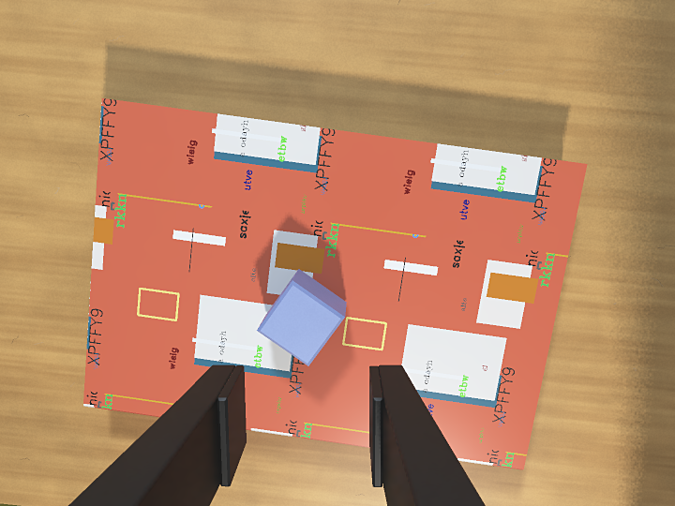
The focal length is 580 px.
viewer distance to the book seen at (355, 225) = 28 cm
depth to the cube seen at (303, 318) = 26 cm
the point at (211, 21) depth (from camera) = 29 cm
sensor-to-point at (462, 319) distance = 29 cm
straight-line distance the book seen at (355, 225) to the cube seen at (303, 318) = 5 cm
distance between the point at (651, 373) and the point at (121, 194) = 29 cm
